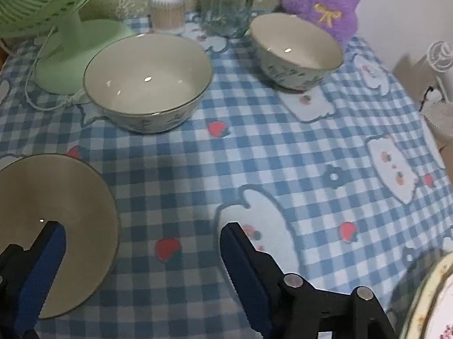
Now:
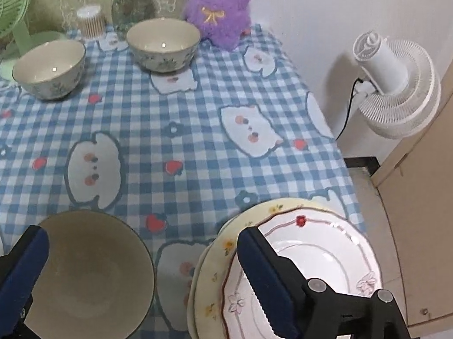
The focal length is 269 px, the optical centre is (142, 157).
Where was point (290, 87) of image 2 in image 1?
[406, 108]
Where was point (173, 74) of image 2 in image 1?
[301, 90]
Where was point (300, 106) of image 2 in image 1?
[418, 132]
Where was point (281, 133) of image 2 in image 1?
[415, 169]
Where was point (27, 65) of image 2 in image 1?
[102, 75]
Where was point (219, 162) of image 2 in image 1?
[383, 216]
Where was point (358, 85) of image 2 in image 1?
[428, 93]
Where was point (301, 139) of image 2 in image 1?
[428, 173]
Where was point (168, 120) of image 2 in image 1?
[324, 163]
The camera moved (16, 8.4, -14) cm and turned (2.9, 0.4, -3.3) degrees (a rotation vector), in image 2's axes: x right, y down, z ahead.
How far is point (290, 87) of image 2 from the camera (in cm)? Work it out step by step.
In image 1: (406, 108)
Lens distortion: too large to triangulate
Depth ≈ 40.7 cm
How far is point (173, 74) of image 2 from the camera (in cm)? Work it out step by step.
In image 1: (301, 90)
Lens distortion: too large to triangulate
Depth ≈ 44.9 cm
